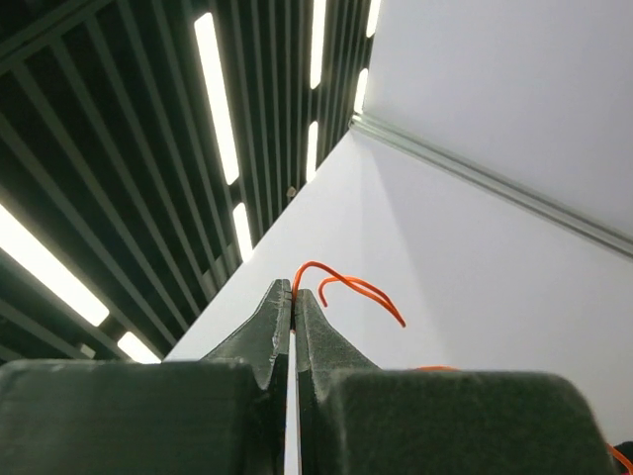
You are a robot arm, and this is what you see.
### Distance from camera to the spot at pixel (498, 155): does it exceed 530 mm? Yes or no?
Yes

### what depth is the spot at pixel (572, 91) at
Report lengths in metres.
Around 0.653 m

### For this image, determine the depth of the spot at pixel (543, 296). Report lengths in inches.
Around 29.0 in

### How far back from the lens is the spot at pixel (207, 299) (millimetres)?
Around 3451 mm

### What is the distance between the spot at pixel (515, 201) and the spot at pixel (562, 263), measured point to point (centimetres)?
Around 13.8 cm

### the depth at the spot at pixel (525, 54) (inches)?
Around 25.6 in

